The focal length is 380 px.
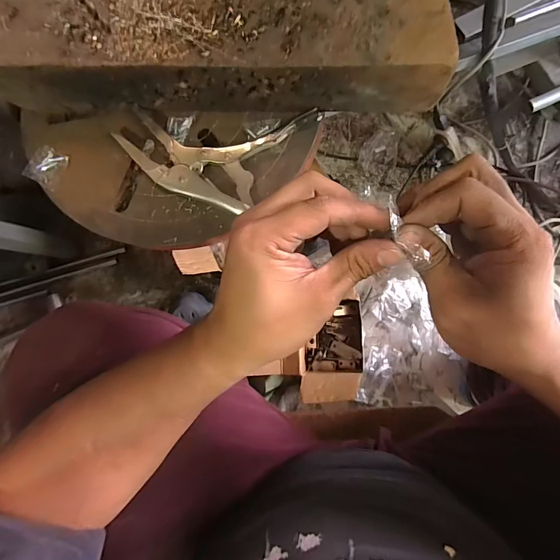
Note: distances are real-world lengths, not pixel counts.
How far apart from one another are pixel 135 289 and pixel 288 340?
2.553 feet

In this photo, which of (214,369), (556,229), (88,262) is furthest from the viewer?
(88,262)

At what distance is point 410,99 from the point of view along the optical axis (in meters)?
0.32

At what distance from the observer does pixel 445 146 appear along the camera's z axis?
766mm

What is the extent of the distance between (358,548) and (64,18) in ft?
1.59

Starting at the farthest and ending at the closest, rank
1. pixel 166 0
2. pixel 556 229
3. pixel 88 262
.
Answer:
1. pixel 88 262
2. pixel 556 229
3. pixel 166 0

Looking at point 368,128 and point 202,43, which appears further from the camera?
point 368,128

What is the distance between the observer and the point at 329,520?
33.8cm

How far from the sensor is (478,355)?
233 millimetres

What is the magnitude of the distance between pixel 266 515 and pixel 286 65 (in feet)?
1.26

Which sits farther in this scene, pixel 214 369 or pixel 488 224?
pixel 214 369

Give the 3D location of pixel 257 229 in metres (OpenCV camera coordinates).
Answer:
(-0.012, -0.033, 0.229)

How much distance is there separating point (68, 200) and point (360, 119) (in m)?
0.72

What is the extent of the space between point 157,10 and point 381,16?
0.604 ft

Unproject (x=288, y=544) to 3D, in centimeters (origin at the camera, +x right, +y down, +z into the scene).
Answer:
(1.0, 20.4, 33.1)

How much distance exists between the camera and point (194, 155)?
14.05 inches

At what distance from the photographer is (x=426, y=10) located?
263 mm

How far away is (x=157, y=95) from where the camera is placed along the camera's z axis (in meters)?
0.35

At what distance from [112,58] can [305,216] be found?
0.716 ft

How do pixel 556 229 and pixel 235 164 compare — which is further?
pixel 556 229

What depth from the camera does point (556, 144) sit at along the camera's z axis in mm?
790

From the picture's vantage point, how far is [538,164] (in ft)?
2.63

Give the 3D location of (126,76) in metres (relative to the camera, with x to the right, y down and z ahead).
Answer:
(-0.127, -0.175, 0.312)
